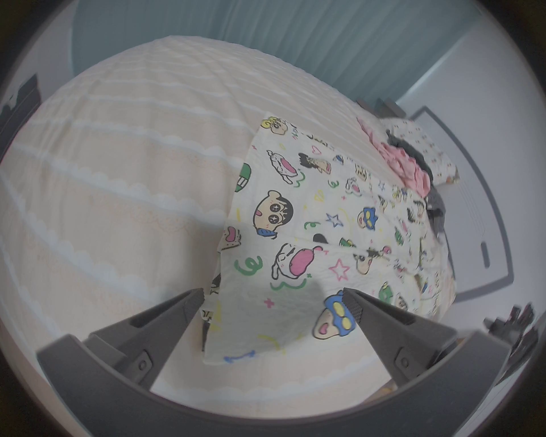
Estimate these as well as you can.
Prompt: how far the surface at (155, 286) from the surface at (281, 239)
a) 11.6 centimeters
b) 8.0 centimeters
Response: a) 11.6 centimeters

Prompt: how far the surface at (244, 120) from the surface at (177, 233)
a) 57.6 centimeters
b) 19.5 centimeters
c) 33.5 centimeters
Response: b) 19.5 centimeters

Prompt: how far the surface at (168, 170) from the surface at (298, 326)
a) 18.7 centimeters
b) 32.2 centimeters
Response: a) 18.7 centimeters

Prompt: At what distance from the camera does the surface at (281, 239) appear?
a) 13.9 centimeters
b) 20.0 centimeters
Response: a) 13.9 centimeters

